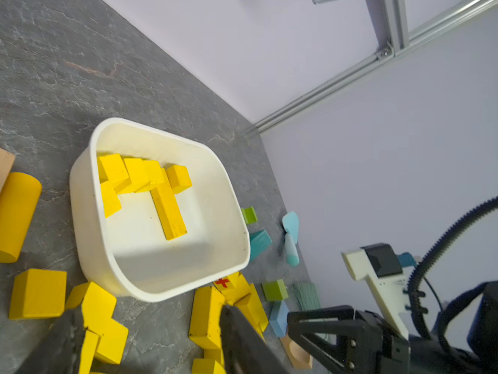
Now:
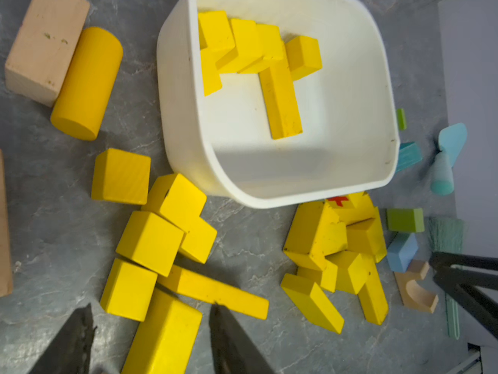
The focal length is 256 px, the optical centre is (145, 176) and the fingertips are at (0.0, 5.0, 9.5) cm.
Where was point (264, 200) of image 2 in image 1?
[158, 294]
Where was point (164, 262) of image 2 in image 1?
[81, 371]
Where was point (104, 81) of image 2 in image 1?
[25, 213]
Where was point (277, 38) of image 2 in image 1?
[158, 168]
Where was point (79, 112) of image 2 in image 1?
[2, 241]
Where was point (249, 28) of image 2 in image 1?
[137, 163]
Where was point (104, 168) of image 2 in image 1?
[24, 290]
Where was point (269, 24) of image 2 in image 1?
[151, 160]
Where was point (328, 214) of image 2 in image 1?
[216, 296]
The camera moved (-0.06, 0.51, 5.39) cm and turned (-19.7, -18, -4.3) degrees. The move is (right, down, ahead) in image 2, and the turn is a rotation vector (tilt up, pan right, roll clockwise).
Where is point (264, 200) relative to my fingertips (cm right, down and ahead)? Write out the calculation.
In image 1: (158, 294)
Lens distortion: small, but non-square pixels can throw off triangulation
Depth ≈ 15.9 cm
Right of the camera = (x − centre x) × depth / focal length = (264 − 145) × 15.9 / 256 = 7.4 cm
Down from the camera = (y − centre y) × depth / focal length = (200 − 176) × 15.9 / 256 = 1.5 cm
Offset = (right, down, depth) − fingertips = (7.4, 1.5, 15.9) − (0.0, 5.0, 9.5) = (7.4, -3.5, 6.4) cm
Between the fingers? no
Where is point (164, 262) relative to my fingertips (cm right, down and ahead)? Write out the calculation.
In image 1: (81, 371)
Lens distortion: small, but non-square pixels can throw off triangulation
Depth ≈ 16.5 cm
Right of the camera ≈ 1.2 cm
Down from the camera ≈ 5.2 cm
Offset = (right, down, depth) − fingertips = (1.2, 5.2, 16.5) − (0.0, 5.0, 9.5) = (1.2, 0.2, 7.0) cm
Between the fingers? no
